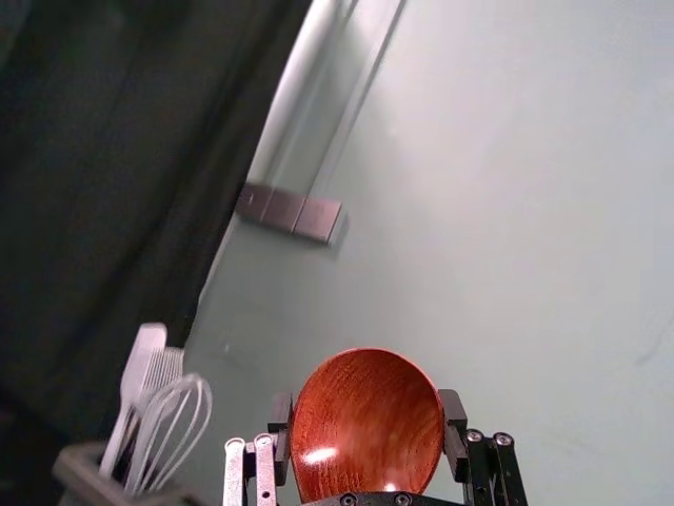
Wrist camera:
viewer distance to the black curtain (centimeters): 79.9
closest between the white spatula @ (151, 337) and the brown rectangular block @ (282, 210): white spatula
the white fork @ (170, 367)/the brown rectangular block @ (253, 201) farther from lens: brown rectangular block
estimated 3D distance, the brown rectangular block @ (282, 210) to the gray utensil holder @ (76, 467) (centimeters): 68.2
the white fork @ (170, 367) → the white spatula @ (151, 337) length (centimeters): 3.0
